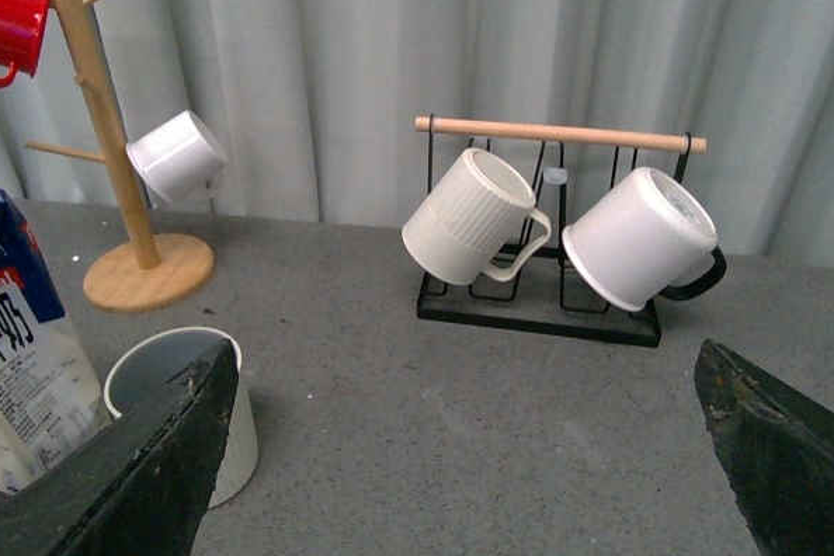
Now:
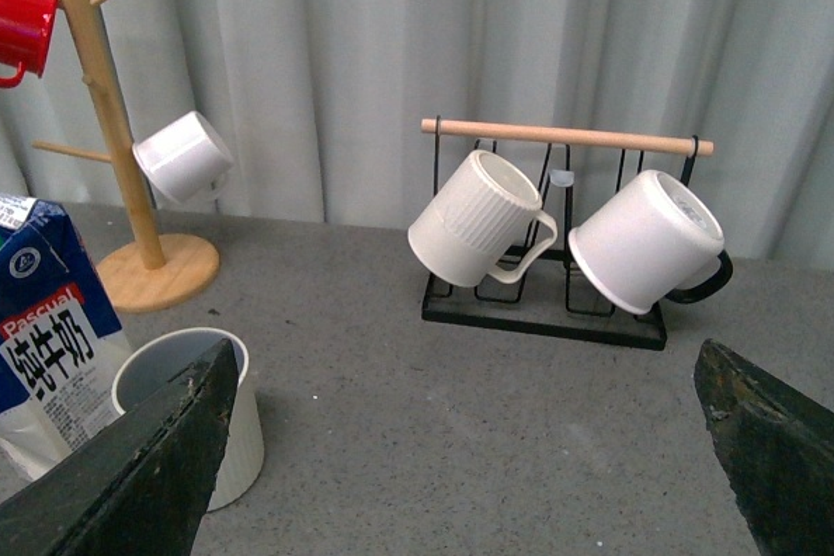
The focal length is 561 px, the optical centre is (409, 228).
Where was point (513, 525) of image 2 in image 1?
[507, 522]
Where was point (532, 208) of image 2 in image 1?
[526, 206]
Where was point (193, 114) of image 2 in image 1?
[186, 113]
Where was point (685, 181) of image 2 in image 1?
[679, 178]
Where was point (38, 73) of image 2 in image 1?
[30, 73]
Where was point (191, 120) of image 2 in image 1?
[185, 119]
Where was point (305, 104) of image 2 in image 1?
[299, 103]
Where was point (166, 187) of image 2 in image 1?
[159, 186]
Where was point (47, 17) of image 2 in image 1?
[38, 17]
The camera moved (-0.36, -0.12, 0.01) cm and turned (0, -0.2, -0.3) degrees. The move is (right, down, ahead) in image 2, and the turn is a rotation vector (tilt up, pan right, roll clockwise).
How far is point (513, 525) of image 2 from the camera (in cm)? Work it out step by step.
In image 1: (507, 522)
Lens distortion: small
Without the rotation = (507, 522) rotated by (0, 0.2, 0.3) degrees = (507, 523)
Parallax in x = 507 - 513 = -6 px, too small to triangulate
Depth by eye ≈ 36.3 cm
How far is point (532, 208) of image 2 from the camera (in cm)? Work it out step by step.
In image 1: (526, 206)
Lens distortion: small
Without the rotation = (526, 206) rotated by (0, 0.2, 0.3) degrees = (528, 207)
Parallax in x = 528 - 532 = -4 px, too small to triangulate
Depth by eye ≈ 45.3 cm
